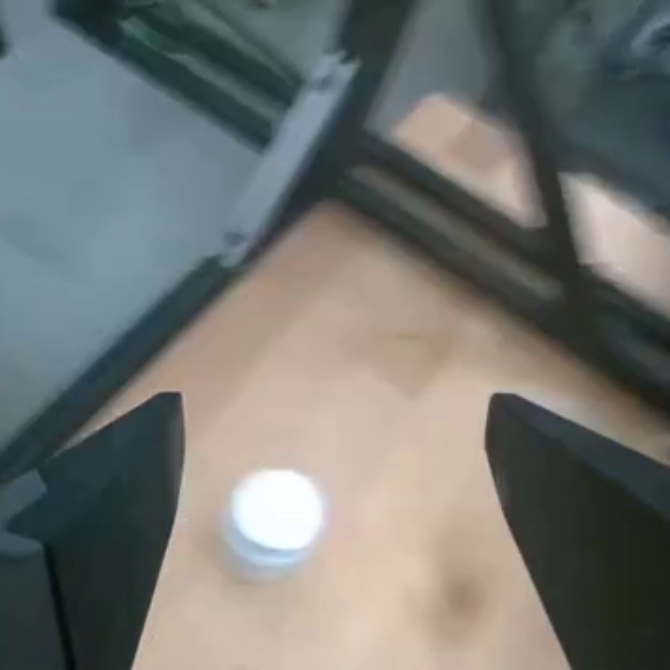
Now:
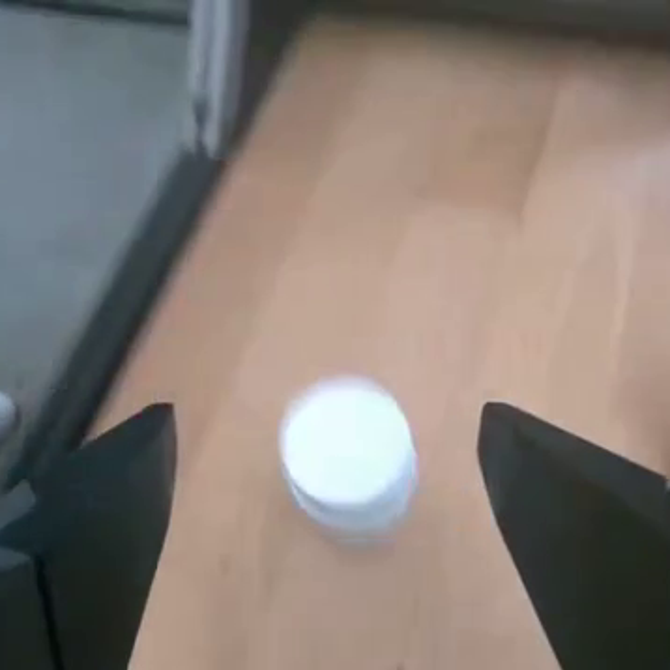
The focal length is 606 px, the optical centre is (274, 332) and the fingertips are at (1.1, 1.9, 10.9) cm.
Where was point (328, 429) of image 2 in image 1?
[275, 500]
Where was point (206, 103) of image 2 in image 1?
[241, 232]
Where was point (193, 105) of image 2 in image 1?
[227, 232]
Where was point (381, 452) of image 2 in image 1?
[302, 522]
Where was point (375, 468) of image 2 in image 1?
[296, 531]
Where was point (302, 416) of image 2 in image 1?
[254, 482]
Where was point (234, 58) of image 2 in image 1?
[277, 207]
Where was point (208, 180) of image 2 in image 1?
[218, 284]
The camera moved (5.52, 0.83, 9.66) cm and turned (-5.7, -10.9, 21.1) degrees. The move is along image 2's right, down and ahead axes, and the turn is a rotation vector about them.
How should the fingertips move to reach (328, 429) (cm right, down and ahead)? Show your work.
In image 1: (275, 500)
Lens distortion: small
Without the rotation = (275, 500) rotated by (5.7, 10.9, -21.1) degrees = (438, 409)
Shift in x = 438 − 328 = 110 px
Pixels from centre = 438 − 274 = 164 px
Depth = (focal length × move right − pixels from centre × move ahead) ÷ shift = (606 × 5.52 − 164 × 9.66) ÷ 110 = (3345.12 − 1584.24) ÷ 110 = 1760.88 ÷ 110 = 16.0 cm
Right of the camera = (x − centre x) × depth ÷ focal length = (328 − 274) × 16.0 ÷ 606 = 1.4 cm
Down from the camera = (y − centre y) × depth ÷ focal length = (429 − 332) × 16.0 ÷ 606 = 2.6 cm
From the fingertips = (right, down, depth) − fingertips = (1.4, 2.6, 16.0) − (1.1, 1.9, 10.9) = (0.3, 0.7, 5.1) cm
If I closed now, would that point be between the fingertips? no
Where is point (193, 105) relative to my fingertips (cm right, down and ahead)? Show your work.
In image 1: (227, 232)
Lens distortion: small
Without the rotation = (227, 232) rotated by (5.7, 10.9, -21.1) degrees = (296, 173)
Shift in x = 296 − 193 = 103 px
Pixels from centre = 296 − 274 = 22 px
Depth = (focal length × move right − pixels from centre × move ahead) ÷ shift = (606 × 5.52 − 22 × 9.66) ÷ 103 = (3345.12 − 212.52) ÷ 103 = 3132.6 ÷ 103 = 30.4 cm
Right of the camera = (x − centre x) × depth ÷ focal length = (193 − 274) × 30.4 ÷ 606 = -4.1 cm
Down from the camera = (y − centre y) × depth ÷ focal length = (105 − 332) × 30.4 ÷ 606 = -11.4 cm
From the fingertips = (right, down, depth) − fingertips = (-4.1, -11.4, 30.4) − (1.1, 1.9, 10.9) = (-5.2, -13.3, 19.5) cm
If I closed now, would that point be between the fingertips? no
